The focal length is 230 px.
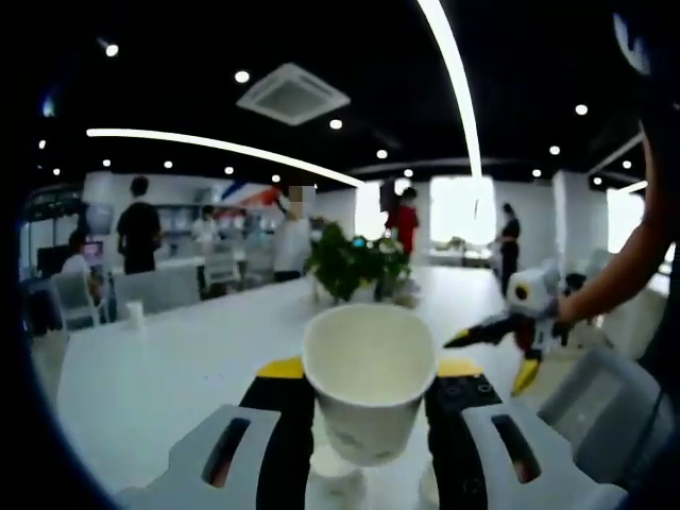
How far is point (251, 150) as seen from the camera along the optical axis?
3.13m

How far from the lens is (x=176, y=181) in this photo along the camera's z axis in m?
3.31

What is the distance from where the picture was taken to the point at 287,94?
5.542ft

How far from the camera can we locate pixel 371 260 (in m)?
0.78

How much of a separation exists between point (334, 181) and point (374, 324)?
6551mm

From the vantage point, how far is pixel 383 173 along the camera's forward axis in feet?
18.34

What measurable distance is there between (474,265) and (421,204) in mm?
2730

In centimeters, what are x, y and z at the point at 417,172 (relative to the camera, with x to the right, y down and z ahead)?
(137.8, -223.2, 531.7)

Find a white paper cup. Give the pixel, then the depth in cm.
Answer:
(369,377), 10.7 cm

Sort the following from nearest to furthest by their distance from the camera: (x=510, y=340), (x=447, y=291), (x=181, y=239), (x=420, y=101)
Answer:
(x=510, y=340)
(x=447, y=291)
(x=420, y=101)
(x=181, y=239)

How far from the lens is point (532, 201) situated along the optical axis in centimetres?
379.9

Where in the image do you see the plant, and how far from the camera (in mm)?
(356,264), 750 mm

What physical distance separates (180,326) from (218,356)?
28.9 centimetres

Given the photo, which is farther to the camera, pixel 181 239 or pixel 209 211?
pixel 209 211

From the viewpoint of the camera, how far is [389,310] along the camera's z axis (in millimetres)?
115

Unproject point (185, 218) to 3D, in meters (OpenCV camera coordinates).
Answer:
(-3.688, -0.886, 3.584)

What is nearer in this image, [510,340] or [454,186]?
[510,340]

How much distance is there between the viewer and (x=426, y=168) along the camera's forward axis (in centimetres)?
518.1

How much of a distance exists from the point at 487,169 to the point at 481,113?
7.414 feet
